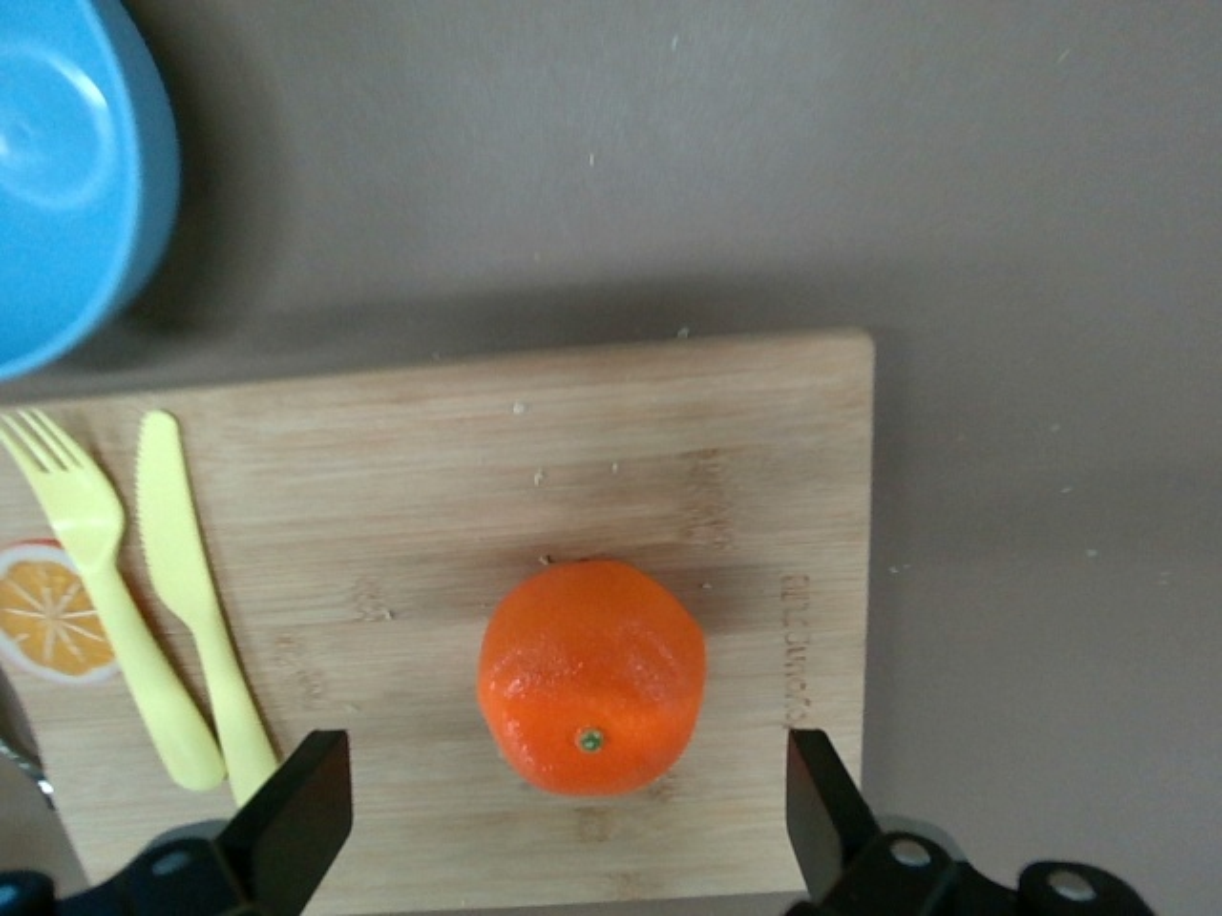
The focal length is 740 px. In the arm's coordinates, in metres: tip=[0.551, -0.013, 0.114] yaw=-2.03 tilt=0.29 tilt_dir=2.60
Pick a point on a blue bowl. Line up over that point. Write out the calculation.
Blue bowl: at (67, 172)
Where the gripper would land: (587, 587)
Gap right in the picture: about -0.149 m
Gap up in the picture: about 0.123 m
Picture right, in the arm's axes = (cos(yaw), sin(yaw)) = (cos(-2.03), sin(-2.03)) = (-0.443, -0.896)
Picture up, in the arm's axes = (-sin(yaw), cos(yaw)) = (0.896, -0.443)
Move = gap right * picture right + gap up * picture up = -0.149 * (-0.443, -0.896) + 0.123 * (0.896, -0.443) = (0.176, 0.079) m
Target = tip + move = (0.551, -0.013) + (0.176, 0.079) = (0.727, 0.066) m
Distance to move = sqrt(0.176^2 + 0.079^2) = 0.193 m
Lined up before moving (within 0.02 m)? 0.193 >= 0.02, so no
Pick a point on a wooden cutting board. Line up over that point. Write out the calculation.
Wooden cutting board: at (480, 497)
Where the gripper would land: (587, 587)
Gap right in the picture: about -0.037 m
Gap up in the picture: about 0.016 m
Picture right, in the arm's axes = (cos(yaw), sin(yaw)) = (cos(-2.03), sin(-2.03)) = (-0.443, -0.896)
Picture up, in the arm's axes = (-sin(yaw), cos(yaw)) = (0.896, -0.443)
Move = gap right * picture right + gap up * picture up = -0.037 * (-0.443, -0.896) + 0.016 * (0.896, -0.443) = (0.031, 0.026) m
Target = tip + move = (0.551, -0.013) + (0.031, 0.026) = (0.582, 0.013) m
Distance to move = sqrt(0.031^2 + 0.026^2) = 0.040 m
Lined up before moving (within 0.02 m)? 0.040 >= 0.02, so no
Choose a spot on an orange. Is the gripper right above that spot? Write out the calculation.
Orange: at (589, 676)
Where the gripper would land: (587, 587)
Gap right in the picture: about 0.001 m
Gap up in the picture: about -0.018 m
Picture right, in the arm's axes = (cos(yaw), sin(yaw)) = (cos(-2.03), sin(-2.03)) = (-0.443, -0.896)
Picture up, in the arm's axes = (-sin(yaw), cos(yaw)) = (0.896, -0.443)
Move = gap right * picture right + gap up * picture up = 0.001 * (-0.443, -0.896) + (-0.018) * (0.896, -0.443) = (-0.017, 0.007) m
Target = tip + move = (0.551, -0.013) + (-0.017, 0.007) = (0.534, -0.006) m
Distance to move = sqrt((-0.017)^2 + 0.007^2) = 0.018 m
Lined up (within 0.02 m)? 0.018 < 0.02, so yes
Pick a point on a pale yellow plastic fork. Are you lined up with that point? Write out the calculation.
Pale yellow plastic fork: at (96, 594)
Where the gripper would land: (587, 587)
Gap right in the picture: about -0.174 m
Gap up in the picture: about -0.014 m
Picture right, in the arm's axes = (cos(yaw), sin(yaw)) = (cos(-2.03), sin(-2.03)) = (-0.443, -0.896)
Picture up, in the arm's axes = (-sin(yaw), cos(yaw)) = (0.896, -0.443)
Move = gap right * picture right + gap up * picture up = -0.174 * (-0.443, -0.896) + (-0.014) * (0.896, -0.443) = (0.065, 0.162) m
Target = tip + move = (0.551, -0.013) + (0.065, 0.162) = (0.616, 0.149) m
Distance to move = sqrt(0.065^2 + 0.162^2) = 0.175 m
Lined up (within 0.02 m)? 0.175 >= 0.02, so no
